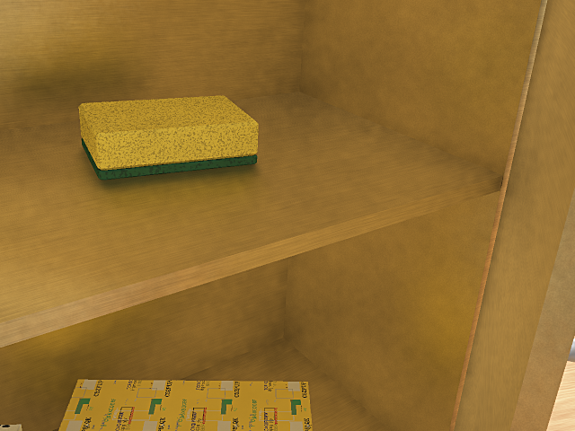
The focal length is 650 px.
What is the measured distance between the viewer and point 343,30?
1.804 ft

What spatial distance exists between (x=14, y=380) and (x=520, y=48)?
1.551ft

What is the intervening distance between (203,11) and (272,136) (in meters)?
0.122

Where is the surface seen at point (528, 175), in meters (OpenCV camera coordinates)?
(0.131, -0.022, 0.348)

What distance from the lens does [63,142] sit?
0.457m

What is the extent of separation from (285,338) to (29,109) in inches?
15.16

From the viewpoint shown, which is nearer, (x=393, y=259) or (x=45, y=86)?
(x=45, y=86)

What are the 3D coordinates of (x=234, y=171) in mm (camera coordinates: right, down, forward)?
(-35, -29, 428)

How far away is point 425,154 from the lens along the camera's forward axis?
18.84 inches

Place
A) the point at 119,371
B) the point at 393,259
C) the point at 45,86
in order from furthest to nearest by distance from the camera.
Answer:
1. the point at 119,371
2. the point at 393,259
3. the point at 45,86

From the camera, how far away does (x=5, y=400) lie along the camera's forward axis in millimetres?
558

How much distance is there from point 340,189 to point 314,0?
23.7cm

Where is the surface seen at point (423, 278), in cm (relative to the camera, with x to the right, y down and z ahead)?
(11.3, 5.3, 53.6)

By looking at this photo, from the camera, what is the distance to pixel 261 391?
1.850 ft

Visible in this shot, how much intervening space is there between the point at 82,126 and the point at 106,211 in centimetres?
10.0

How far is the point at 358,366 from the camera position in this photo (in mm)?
636

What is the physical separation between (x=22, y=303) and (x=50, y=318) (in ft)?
0.045

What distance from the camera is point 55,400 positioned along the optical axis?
0.588 metres

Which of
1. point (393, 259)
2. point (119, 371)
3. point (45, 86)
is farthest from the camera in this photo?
point (119, 371)

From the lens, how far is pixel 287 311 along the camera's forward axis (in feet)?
2.365

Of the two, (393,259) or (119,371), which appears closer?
(393,259)

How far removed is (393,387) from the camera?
0.599 m
